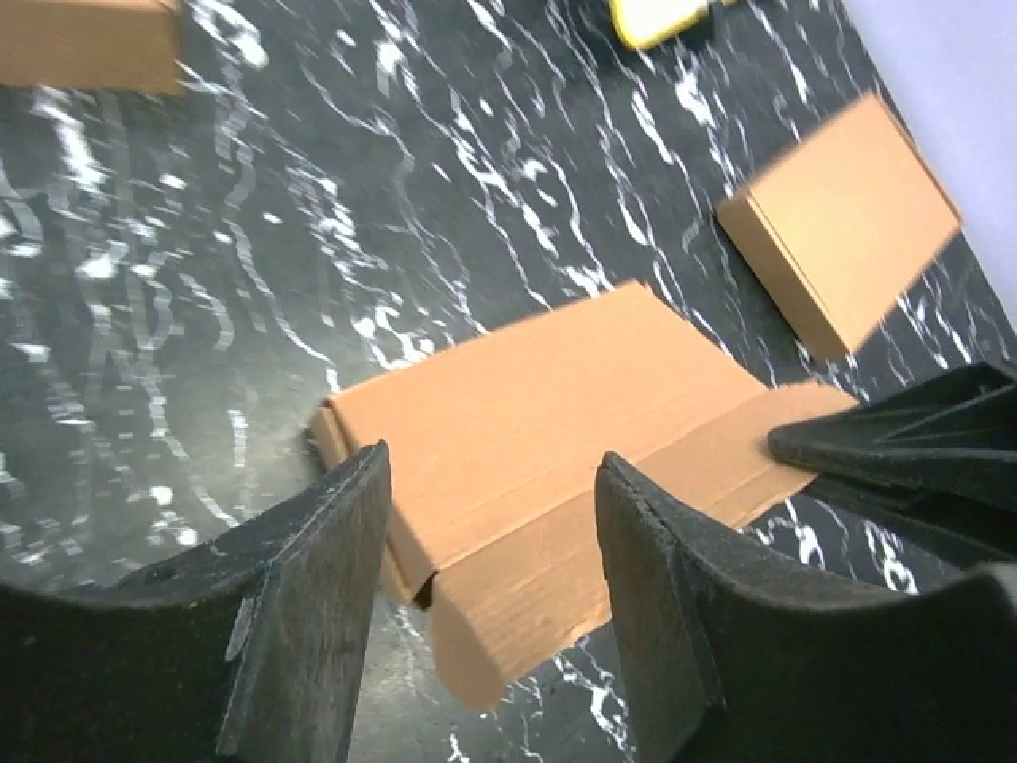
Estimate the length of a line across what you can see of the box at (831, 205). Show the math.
Actual size: about 13.3 cm
Edges: (791, 150), (896, 295)
Size in pixels = sqrt((896 - 791)^2 + (295 - 150)^2) = 179 px
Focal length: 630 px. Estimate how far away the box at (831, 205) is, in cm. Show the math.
Depth = focal length * actual size / size in pixels = 630 * 13.3 / 179 = 46.8 cm
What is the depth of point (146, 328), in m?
0.29
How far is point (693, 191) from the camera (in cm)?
44.2
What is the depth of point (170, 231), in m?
0.30
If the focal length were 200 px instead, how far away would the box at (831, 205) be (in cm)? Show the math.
Depth = focal length * actual size / size in pixels = 200 * 13.3 / 179 = 14.9 cm
